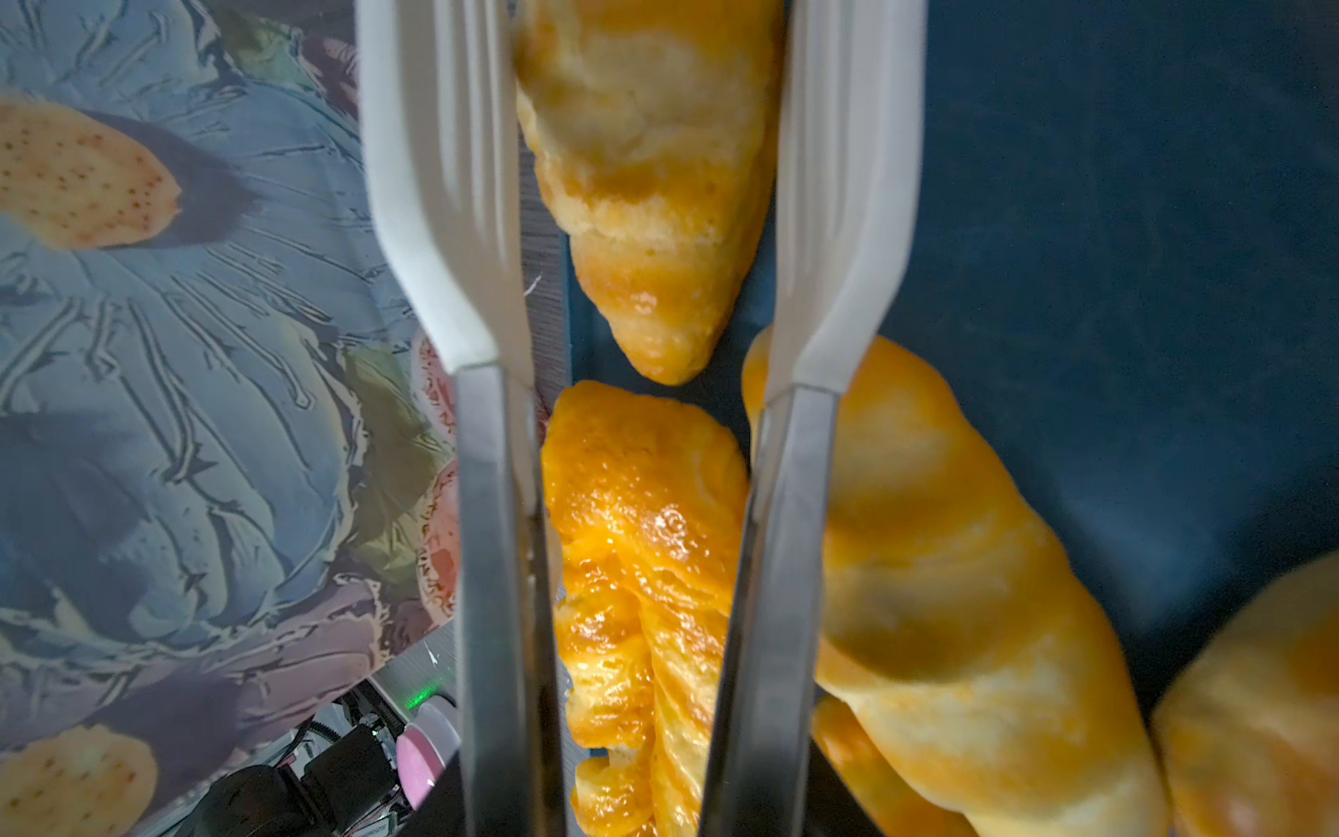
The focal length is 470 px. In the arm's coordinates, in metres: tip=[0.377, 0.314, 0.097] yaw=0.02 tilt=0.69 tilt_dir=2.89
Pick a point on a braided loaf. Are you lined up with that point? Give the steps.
Braided loaf: at (637, 565)
Spot straight below the gripper: (723, 593)
Offset right in the image: about -0.026 m
Offset up in the image: about -0.001 m
Image right, in the arm's axes = (cos(yaw), sin(yaw)) = (cos(0.02), sin(0.02)) = (1.000, 0.020)
Image up, in the arm's axes = (-sin(yaw), cos(yaw)) = (-0.020, 1.000)
Move = offset right * image right + offset up * image up = -0.026 * (1.000, 0.020) + (-0.001) * (-0.020, 1.000) = (-0.026, -0.002) m
New position = tip + move = (0.377, 0.314) + (-0.026, -0.002) = (0.351, 0.312) m
Length of the move = sqrt((-0.026)^2 + (-0.002)^2) = 0.026 m
Lined up (within 0.02 m)? 0.026 >= 0.02, so no
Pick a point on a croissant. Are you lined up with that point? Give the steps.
Croissant: at (645, 181)
Spot straight below the gripper: (723, 593)
Offset right in the image: about -0.017 m
Offset up in the image: about 0.091 m
Image right, in the arm's axes = (cos(yaw), sin(yaw)) = (cos(0.02), sin(0.02)) = (1.000, 0.020)
Image up, in the arm's axes = (-sin(yaw), cos(yaw)) = (-0.020, 1.000)
Move = offset right * image right + offset up * image up = -0.017 * (1.000, 0.020) + 0.091 * (-0.020, 1.000) = (-0.019, 0.091) m
New position = tip + move = (0.377, 0.314) + (-0.019, 0.091) = (0.358, 0.405) m
Length of the move = sqrt((-0.019)^2 + 0.091^2) = 0.093 m
Lined up (within 0.02 m)? 0.093 >= 0.02, so no
